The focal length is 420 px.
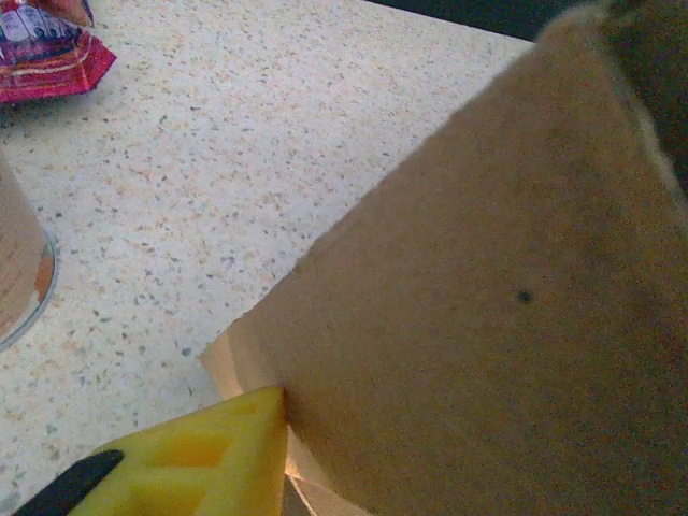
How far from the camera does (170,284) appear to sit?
0.551 ft

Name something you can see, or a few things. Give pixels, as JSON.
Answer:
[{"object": "cardboard panel", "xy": [484, 324]}]

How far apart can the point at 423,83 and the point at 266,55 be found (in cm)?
11.4

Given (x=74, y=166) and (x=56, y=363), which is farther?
(x=74, y=166)

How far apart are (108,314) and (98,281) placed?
1.5 centimetres

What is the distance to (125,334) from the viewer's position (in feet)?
0.50

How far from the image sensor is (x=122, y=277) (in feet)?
0.54

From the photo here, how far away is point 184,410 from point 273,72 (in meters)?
0.21

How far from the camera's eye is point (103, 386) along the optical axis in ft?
0.46

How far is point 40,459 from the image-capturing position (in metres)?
0.13

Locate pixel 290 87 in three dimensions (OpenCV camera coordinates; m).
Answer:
(-0.033, -0.105, 0.259)

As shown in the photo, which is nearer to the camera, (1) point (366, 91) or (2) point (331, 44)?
(1) point (366, 91)

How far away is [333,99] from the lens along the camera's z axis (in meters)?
0.26

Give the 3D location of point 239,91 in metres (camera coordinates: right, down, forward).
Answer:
(-0.061, -0.096, 0.242)

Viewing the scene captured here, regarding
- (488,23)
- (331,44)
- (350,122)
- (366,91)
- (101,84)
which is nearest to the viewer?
(101,84)

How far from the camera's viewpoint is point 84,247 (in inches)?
6.52

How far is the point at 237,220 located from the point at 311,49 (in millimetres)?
160

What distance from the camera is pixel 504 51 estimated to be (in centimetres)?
37.4
